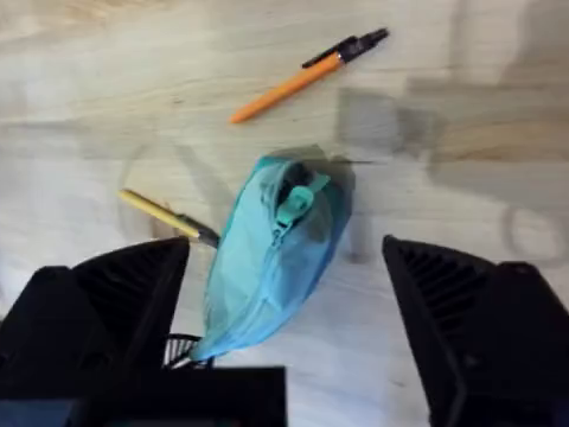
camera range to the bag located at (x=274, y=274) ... 30.6 centimeters
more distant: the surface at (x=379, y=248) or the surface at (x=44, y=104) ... the surface at (x=44, y=104)
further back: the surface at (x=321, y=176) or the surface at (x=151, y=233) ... the surface at (x=151, y=233)
